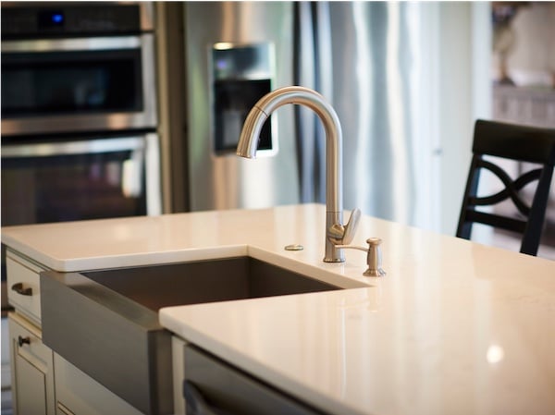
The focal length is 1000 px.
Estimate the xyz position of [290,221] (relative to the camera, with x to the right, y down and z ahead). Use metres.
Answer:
(0.03, 0.04, 2.56)

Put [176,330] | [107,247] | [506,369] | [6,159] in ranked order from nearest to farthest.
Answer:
[506,369] < [176,330] < [107,247] < [6,159]

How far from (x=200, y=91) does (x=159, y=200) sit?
45 cm

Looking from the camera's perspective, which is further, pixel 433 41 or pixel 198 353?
pixel 433 41

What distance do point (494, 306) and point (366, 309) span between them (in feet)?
0.70

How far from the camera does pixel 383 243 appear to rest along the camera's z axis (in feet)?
7.26

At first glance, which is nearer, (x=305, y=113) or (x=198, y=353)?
(x=198, y=353)

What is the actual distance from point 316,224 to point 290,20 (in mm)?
1610

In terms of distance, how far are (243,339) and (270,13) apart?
2623 millimetres

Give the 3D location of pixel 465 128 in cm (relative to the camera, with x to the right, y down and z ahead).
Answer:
(86, -36, 459)

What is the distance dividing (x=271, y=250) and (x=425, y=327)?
2.33 feet

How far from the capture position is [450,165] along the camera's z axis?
4.55 m

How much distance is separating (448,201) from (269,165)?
1023 mm

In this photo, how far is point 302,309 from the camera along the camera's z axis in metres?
1.61

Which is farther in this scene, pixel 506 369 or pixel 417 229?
pixel 417 229

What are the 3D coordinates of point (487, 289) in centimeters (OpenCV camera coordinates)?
(37, 15, 176)

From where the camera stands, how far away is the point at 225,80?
12.7 feet

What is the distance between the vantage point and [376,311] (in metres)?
1.60

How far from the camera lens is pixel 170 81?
12.7 ft

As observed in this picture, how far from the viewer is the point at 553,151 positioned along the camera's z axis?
8.36 ft

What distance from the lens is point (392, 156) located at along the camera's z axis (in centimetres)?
421

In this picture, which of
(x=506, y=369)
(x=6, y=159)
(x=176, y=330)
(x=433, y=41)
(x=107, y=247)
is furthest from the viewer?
(x=433, y=41)

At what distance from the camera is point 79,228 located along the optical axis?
2.49 meters
